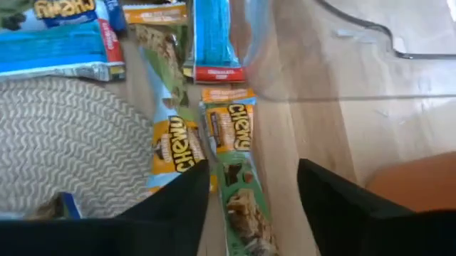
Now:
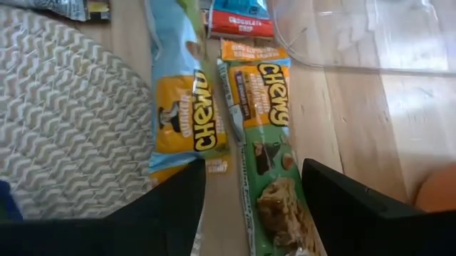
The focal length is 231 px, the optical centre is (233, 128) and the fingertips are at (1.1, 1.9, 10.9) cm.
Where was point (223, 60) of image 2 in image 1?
[203, 102]
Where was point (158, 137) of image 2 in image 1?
[152, 162]
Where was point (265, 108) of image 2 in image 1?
[231, 138]
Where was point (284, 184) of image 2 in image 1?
[245, 193]
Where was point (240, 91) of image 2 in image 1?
[214, 126]
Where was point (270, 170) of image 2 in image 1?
[234, 183]
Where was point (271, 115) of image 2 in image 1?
[235, 144]
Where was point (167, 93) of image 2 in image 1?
[156, 133]
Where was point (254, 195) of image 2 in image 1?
[224, 201]
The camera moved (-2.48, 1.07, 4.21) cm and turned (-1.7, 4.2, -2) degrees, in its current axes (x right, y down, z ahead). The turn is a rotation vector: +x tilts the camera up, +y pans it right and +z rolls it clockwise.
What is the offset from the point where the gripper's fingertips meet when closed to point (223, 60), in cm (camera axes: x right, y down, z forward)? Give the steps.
Match in image 1: (203, 102)
Lens distortion: small
With the camera's turn undone = (203, 102) rotated by (1.7, -4.2, 2) degrees = (187, 93)
Parallax in x = 187 - 223 = -36 px
Pixels from centre = 187 - 233 = -46 px
Depth = (focal length · move right - pixels from centre · move ahead) / parallax = (231 · (-2.48) - (-46) · 4.21) / (-36) = (-572.88 - (-193.66)) / (-36) = -379.22 / (-36) = 10.5 cm
Right of the camera = (x - centre x) · depth / focal length = (223 - 233) · 10.5 / 231 = -0.5 cm
Down from the camera = (y - centre y) · depth / focal length = (60 - 128) · 10.5 / 231 = -3.1 cm
Offset = (right, down, depth) - fingertips = (-0.5, -3.1, 10.5) - (1.1, 1.9, 10.9) = (-1.6, -5.0, -0.4) cm
Between the fingers? no
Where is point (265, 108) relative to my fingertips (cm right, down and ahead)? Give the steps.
Match in image 1: (231, 138)
Lens distortion: small
With the camera's turn undone = (231, 138) rotated by (1.7, -4.2, 2) degrees = (214, 131)
Parallax in x = 214 - 265 = -51 px
Pixels from centre = 214 - 233 = -19 px
Depth = (focal length · move right - pixels from centre · move ahead) / parallax = (231 · (-2.48) - (-19) · 4.21) / (-51) = (-572.88 - (-79.99)) / (-51) = -492.89 / (-51) = 9.7 cm
Right of the camera = (x - centre x) · depth / focal length = (265 - 233) · 9.7 / 231 = 1.3 cm
Down from the camera = (y - centre y) · depth / focal length = (108 - 128) · 9.7 / 231 = -0.8 cm
Offset = (right, down, depth) - fingertips = (1.3, -0.8, 9.7) - (1.1, 1.9, 10.9) = (0.2, -2.7, -1.2) cm
Between the fingers? no
